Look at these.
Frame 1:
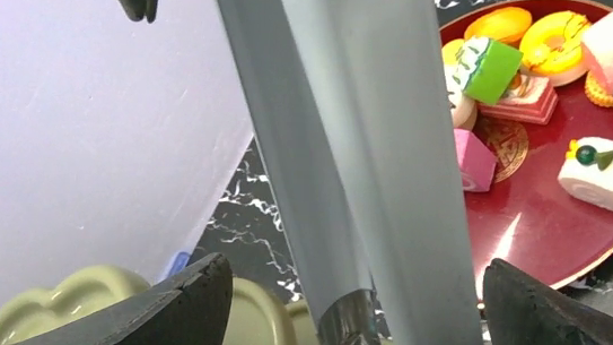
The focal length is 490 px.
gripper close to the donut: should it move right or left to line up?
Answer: right
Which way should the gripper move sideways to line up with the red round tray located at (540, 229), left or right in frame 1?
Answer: right
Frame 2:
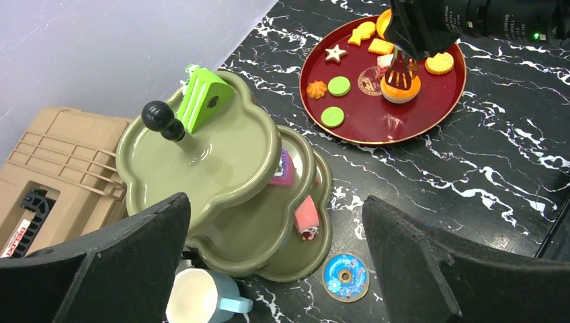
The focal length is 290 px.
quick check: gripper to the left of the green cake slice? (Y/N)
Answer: N
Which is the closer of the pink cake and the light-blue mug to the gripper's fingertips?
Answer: pink cake
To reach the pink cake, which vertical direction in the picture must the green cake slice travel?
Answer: down
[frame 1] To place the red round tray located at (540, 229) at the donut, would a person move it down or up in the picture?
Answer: up
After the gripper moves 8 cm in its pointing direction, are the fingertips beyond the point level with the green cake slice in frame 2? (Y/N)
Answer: N
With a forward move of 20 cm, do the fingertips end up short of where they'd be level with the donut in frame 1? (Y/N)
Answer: Y
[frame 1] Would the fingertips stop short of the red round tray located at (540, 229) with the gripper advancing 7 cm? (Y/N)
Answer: Y
